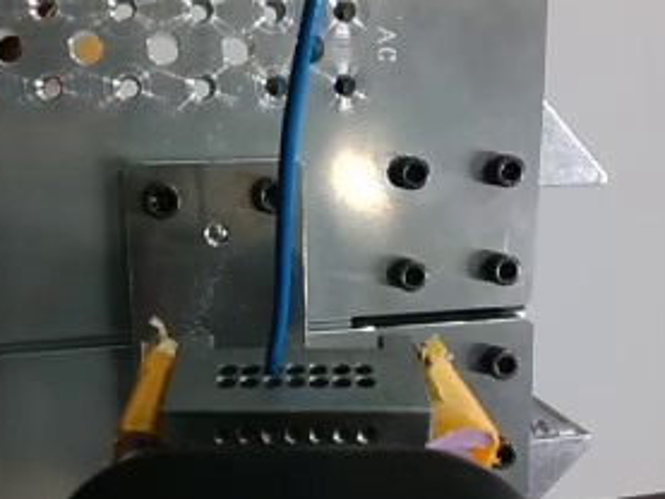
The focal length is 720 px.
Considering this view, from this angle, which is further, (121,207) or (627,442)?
(627,442)

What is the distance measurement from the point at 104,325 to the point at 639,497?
0.767ft

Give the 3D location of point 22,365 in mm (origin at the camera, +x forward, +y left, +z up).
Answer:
(195, 86, -32)

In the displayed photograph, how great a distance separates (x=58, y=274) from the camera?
0.636 feet

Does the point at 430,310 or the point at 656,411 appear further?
the point at 656,411

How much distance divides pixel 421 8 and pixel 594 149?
9.3 cm

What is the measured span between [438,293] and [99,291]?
0.330 ft

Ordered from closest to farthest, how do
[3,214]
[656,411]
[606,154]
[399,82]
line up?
[3,214]
[399,82]
[606,154]
[656,411]

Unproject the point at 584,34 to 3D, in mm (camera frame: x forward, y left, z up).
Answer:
(254, -85, 73)

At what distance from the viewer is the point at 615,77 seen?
0.260m

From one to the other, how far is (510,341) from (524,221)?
38 millimetres

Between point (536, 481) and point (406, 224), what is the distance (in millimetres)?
110

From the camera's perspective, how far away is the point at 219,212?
0.650 ft

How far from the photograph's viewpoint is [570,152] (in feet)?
0.807

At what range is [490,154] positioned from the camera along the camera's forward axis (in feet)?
0.727

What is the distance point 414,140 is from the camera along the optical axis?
0.215m

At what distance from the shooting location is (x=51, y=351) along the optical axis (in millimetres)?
196

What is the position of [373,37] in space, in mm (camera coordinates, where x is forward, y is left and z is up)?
(207, -11, 60)

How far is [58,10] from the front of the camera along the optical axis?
184mm

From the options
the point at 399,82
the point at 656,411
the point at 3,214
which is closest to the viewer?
the point at 3,214

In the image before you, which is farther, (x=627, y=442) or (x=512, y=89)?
(x=627, y=442)

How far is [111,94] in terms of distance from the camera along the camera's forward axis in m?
0.191

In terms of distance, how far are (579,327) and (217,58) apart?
17.2cm
